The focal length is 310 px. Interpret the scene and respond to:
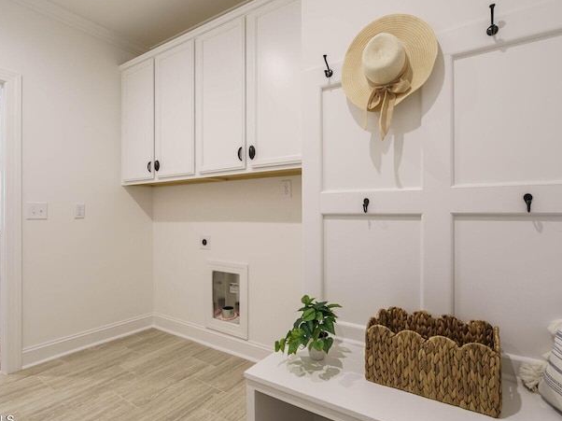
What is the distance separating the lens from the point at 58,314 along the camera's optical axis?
7.63ft

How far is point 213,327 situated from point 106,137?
1841mm

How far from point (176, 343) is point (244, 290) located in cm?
81

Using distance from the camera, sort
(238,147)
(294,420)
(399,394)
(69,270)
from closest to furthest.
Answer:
(399,394) → (294,420) → (238,147) → (69,270)

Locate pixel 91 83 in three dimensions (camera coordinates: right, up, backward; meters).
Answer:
(-1.56, 1.04, -2.54)

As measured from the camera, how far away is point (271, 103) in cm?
182

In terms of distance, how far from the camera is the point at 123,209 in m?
2.75

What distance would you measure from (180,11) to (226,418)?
9.06 feet

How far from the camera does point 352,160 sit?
4.36 feet

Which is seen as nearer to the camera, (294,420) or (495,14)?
(495,14)

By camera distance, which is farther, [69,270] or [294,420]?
[69,270]

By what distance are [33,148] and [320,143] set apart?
2126 mm

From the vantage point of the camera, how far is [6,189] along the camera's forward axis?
2077mm

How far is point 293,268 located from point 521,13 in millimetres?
1634

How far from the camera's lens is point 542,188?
3.25 ft

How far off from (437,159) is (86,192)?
2.55 meters

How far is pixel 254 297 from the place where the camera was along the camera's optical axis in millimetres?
2275

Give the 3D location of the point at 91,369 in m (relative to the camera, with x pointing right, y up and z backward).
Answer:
(-1.31, -1.10, -2.11)

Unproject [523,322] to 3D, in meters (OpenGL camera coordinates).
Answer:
(0.80, -0.37, -1.03)

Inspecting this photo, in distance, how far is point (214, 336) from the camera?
247 centimetres

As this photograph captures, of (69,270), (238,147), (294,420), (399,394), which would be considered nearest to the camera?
(399,394)

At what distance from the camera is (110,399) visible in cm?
177

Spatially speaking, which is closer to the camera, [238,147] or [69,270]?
[238,147]
